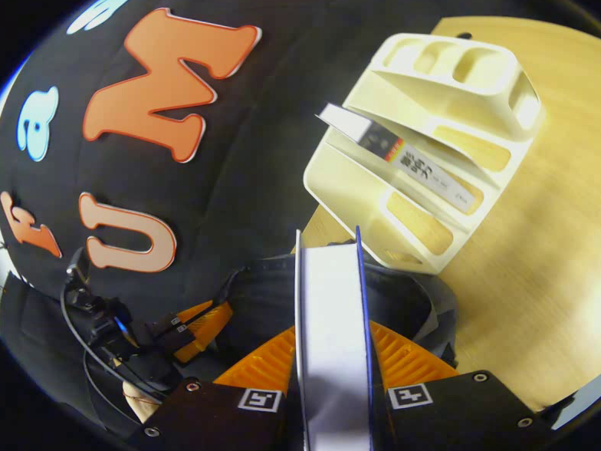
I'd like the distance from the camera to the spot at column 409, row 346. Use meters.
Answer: 0.098 m
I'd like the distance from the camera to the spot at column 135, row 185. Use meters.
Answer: 0.469 m
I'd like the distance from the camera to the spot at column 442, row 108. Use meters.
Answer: 0.300 m
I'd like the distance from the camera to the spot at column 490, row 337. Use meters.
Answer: 0.233 m
